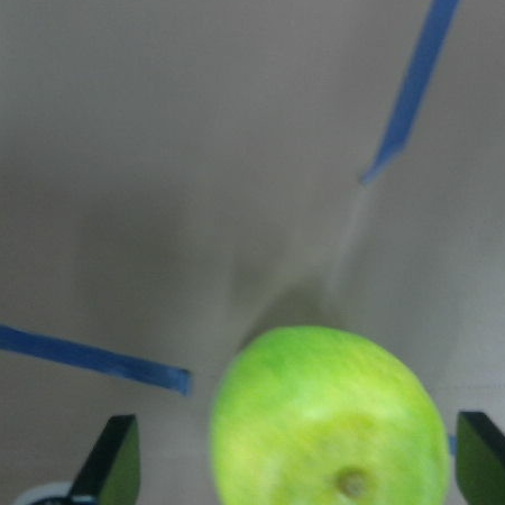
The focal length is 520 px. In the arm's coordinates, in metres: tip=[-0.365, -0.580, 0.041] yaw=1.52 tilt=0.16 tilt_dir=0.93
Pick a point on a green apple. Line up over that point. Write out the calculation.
Green apple: at (328, 416)
Where the gripper would land: (293, 424)
Error right in the picture ≈ 0.011 m
Error up in the picture ≈ 0.003 m
Picture right, in the arm's axes = (cos(yaw), sin(yaw)) = (cos(1.52), sin(1.52)) = (0.051, 0.999)
Picture up, in the arm's axes = (-sin(yaw), cos(yaw)) = (-0.999, 0.051)
Move = error right · picture right + error up · picture up = 0.011 · (0.051, 0.999) + 0.003 · (-0.999, 0.051) = (-0.002, 0.011) m
Goal = tip + move = (-0.365, -0.580) + (-0.002, 0.011) = (-0.367, -0.569) m
Length of the move = √((-0.002)² + 0.011²) = 0.011 m
Lined up before moving (within 0.02 m)? 0.011 < 0.02, so yes
